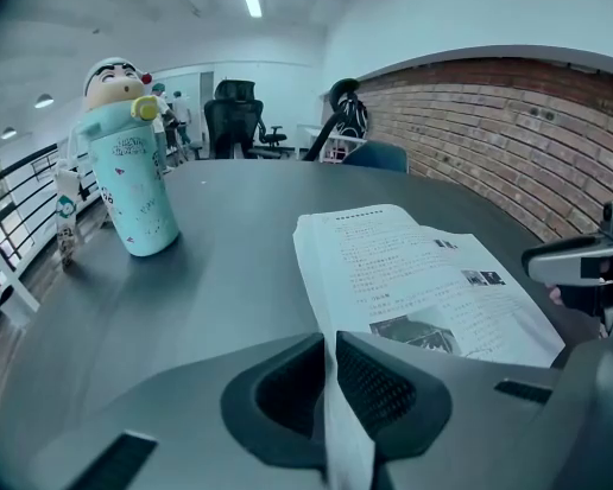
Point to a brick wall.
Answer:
(522,134)

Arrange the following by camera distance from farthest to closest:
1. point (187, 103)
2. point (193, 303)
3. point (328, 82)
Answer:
point (187, 103)
point (328, 82)
point (193, 303)

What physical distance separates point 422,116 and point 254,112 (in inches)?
52.80

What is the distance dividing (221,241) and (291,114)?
482.0 cm

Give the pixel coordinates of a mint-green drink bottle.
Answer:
(128, 163)

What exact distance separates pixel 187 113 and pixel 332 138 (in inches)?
176.99

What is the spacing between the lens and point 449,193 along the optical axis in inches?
20.38

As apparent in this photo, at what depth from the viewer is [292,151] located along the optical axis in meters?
4.14

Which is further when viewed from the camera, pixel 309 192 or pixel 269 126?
pixel 269 126

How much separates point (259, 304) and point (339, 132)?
2.13 metres

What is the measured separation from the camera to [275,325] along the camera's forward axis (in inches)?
5.79

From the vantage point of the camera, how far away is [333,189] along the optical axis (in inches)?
15.87

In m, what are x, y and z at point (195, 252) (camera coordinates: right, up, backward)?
(-0.138, -0.009, -0.211)

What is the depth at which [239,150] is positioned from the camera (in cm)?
149.3

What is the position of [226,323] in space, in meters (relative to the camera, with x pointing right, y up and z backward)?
(-0.070, -0.067, -0.145)

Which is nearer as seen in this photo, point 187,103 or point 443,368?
point 443,368

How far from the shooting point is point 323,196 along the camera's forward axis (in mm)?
364

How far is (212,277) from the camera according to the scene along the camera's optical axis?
183 mm

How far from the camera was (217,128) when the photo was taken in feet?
4.22
